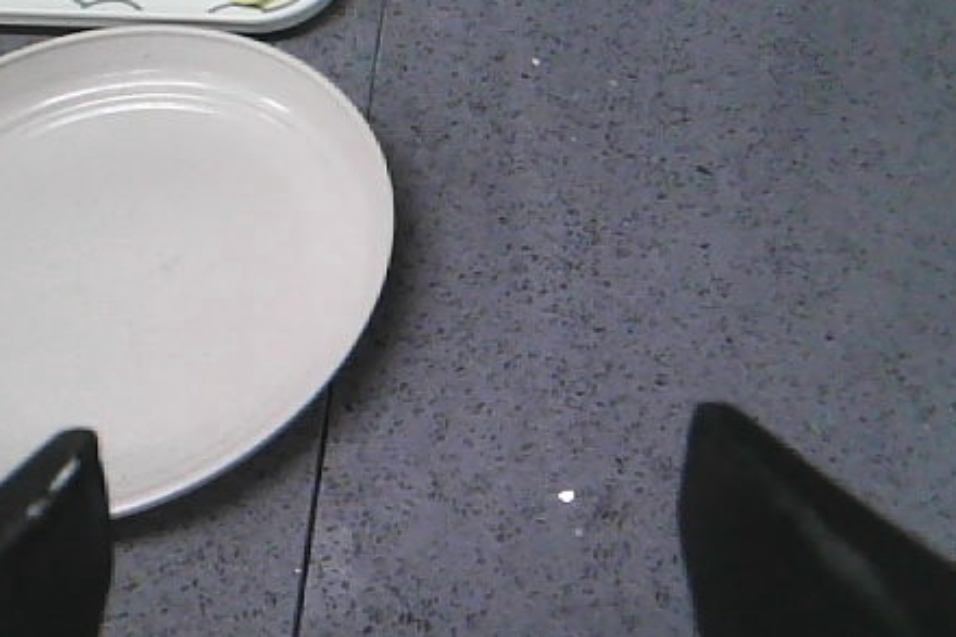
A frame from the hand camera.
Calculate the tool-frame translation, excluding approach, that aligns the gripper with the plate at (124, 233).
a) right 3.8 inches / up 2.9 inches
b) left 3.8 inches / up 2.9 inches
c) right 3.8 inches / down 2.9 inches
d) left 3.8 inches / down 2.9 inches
d) left 3.8 inches / down 2.9 inches
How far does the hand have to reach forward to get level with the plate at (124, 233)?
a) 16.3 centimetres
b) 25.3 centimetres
b) 25.3 centimetres
